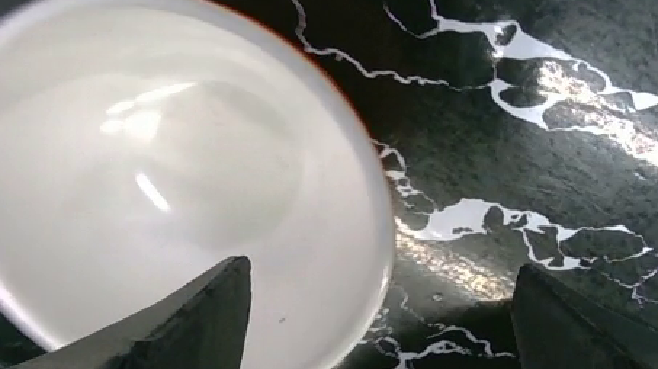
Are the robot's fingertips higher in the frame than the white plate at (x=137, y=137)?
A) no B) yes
A)
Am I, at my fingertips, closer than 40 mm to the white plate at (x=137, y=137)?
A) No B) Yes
A)
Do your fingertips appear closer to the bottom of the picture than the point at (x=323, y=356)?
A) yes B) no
B)
